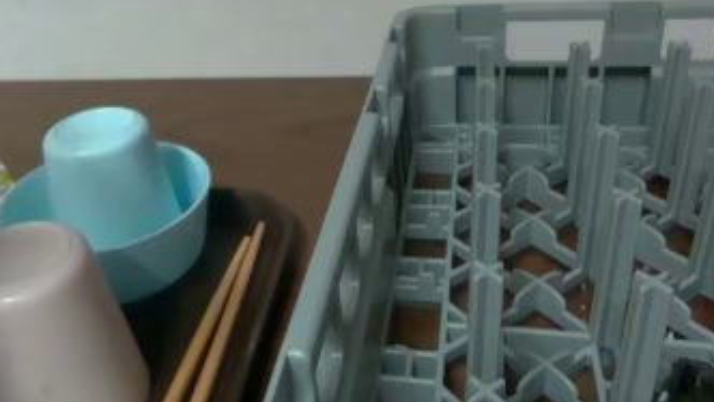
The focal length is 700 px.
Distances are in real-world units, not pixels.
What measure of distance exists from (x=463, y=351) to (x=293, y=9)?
37.3 cm

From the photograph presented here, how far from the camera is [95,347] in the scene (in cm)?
27.3

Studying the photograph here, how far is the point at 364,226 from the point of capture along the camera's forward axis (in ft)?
0.952

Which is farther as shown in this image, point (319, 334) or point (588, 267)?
point (588, 267)

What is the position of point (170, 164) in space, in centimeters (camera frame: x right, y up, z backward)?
(-10.9, 2.1, -40.1)

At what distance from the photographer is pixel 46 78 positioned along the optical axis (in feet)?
2.150

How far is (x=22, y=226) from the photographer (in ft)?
0.926

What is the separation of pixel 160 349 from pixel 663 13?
13.91 inches

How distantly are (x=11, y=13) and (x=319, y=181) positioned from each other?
14.73 inches

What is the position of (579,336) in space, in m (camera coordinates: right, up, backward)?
(0.096, -0.059, -0.314)

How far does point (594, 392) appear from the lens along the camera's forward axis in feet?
0.977

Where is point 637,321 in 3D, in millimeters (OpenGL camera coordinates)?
(93, -40, -243)

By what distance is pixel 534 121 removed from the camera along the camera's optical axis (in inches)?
18.23

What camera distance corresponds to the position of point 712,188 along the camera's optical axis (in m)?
0.342

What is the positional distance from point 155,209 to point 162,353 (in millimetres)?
78

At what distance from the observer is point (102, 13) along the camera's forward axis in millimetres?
613

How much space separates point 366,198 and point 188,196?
143 mm

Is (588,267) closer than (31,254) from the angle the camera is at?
No

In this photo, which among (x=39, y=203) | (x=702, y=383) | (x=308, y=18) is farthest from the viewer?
(x=308, y=18)

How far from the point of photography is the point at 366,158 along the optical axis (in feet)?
0.976

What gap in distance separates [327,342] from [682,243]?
9.82 inches

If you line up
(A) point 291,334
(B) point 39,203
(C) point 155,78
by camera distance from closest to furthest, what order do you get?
1. (A) point 291,334
2. (B) point 39,203
3. (C) point 155,78

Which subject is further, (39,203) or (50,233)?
(39,203)
